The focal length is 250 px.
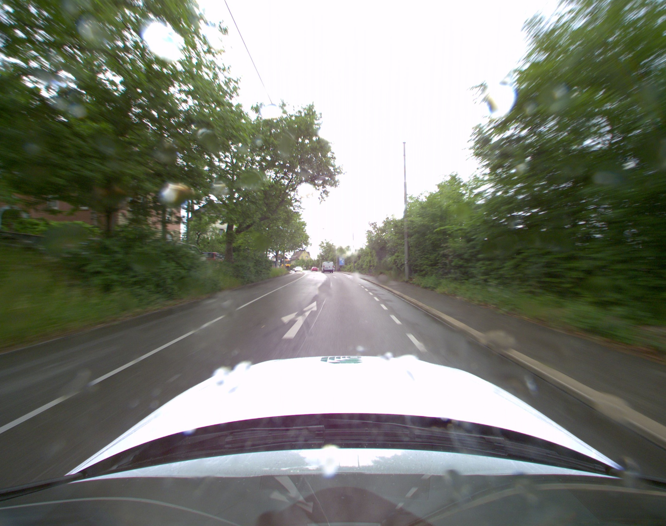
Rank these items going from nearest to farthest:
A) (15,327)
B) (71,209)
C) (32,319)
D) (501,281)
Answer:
(15,327) → (32,319) → (501,281) → (71,209)

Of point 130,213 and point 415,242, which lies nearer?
point 130,213

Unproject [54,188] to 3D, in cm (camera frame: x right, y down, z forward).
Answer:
(-949, -242, 836)

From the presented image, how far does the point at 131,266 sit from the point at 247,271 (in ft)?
35.2

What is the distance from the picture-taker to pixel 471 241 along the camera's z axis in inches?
379

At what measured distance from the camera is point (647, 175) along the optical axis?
158 inches

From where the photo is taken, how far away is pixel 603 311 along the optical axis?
4441mm

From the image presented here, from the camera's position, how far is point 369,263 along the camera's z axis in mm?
33720

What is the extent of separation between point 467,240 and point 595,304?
5301 millimetres

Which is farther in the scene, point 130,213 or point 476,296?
point 130,213

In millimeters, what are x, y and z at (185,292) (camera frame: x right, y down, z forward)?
(-6789, 1384, 11105)

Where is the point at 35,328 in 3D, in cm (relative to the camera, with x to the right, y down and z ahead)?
(-662, 146, 546)

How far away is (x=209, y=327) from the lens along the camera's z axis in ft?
20.3

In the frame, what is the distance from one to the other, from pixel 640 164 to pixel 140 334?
33.9ft

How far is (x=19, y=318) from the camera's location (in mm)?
5566

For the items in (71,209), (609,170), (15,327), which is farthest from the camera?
(71,209)

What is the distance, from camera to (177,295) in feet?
36.0

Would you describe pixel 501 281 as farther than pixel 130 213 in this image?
No

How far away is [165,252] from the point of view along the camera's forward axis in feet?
34.9

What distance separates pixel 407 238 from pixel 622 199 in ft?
43.1

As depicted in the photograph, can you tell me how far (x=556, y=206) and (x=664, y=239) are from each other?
246cm

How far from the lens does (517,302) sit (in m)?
6.56

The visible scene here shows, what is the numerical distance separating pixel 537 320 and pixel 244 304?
9.00m
